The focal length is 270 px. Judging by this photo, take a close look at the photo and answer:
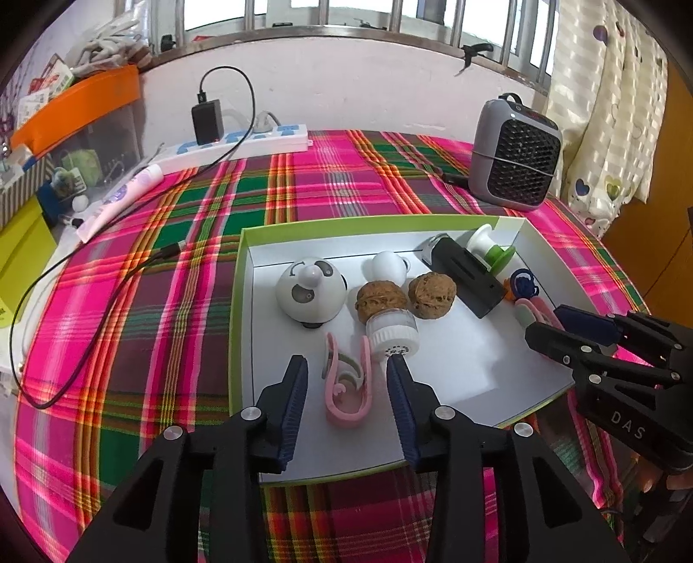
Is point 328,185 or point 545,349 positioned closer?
point 545,349

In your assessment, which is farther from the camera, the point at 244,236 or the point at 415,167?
the point at 415,167

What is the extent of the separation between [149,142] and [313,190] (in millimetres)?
454

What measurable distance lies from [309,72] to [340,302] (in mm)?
476

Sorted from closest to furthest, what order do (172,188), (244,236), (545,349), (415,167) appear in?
(545,349), (244,236), (172,188), (415,167)

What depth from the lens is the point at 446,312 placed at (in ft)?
0.523

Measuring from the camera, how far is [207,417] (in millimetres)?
117

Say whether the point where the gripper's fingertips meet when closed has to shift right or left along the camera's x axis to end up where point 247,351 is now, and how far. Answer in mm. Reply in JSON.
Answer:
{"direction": "left", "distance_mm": 52}

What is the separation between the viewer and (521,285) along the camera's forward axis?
0.170m

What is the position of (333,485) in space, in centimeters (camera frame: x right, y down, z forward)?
(-0.6, 9.0, 10.2)

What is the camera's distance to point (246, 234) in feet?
0.533

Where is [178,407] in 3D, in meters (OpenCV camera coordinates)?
(-0.094, 0.063, 0.118)

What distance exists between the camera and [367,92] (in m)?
0.417

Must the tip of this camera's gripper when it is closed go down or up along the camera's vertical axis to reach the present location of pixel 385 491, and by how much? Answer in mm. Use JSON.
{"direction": "down", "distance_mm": 59}

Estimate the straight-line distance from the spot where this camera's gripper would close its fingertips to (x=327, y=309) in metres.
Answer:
0.036

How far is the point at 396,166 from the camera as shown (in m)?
0.324

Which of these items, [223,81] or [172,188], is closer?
[172,188]

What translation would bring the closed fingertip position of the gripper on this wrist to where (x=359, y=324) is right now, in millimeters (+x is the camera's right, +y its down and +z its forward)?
(8, -17, 30)

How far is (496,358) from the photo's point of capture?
0.487ft

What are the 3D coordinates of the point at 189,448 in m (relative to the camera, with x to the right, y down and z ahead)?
(-0.048, 0.048, 0.062)

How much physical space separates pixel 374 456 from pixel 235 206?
0.243 metres

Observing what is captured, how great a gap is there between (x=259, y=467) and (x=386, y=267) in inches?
5.16

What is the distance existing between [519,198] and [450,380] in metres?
0.250

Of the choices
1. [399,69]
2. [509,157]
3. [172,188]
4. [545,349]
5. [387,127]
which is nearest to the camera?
[545,349]

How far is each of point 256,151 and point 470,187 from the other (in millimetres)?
290

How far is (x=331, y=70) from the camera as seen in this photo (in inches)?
14.68

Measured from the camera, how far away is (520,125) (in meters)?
0.195
